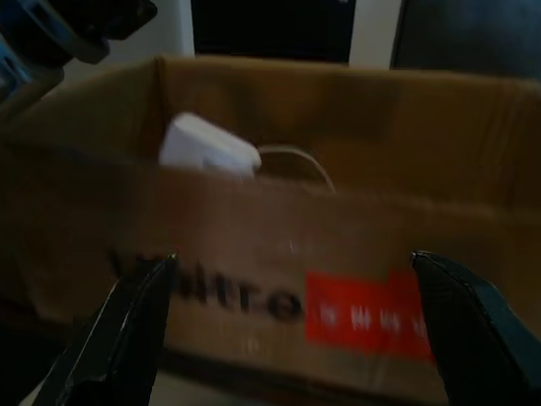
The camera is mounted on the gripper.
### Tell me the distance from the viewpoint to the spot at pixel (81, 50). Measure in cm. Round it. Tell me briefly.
24 centimeters from the camera.

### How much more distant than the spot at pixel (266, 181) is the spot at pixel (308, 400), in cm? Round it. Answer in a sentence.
I'd say 9 centimeters.

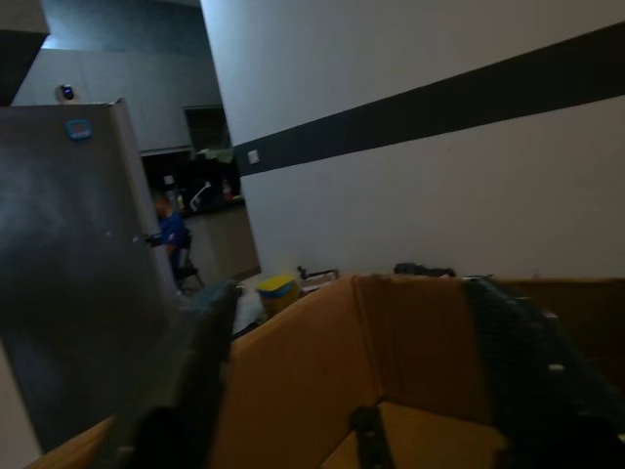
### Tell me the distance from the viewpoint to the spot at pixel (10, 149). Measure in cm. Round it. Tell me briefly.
95 centimeters from the camera.

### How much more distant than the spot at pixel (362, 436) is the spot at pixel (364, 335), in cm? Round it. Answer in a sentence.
I'd say 7 centimeters.

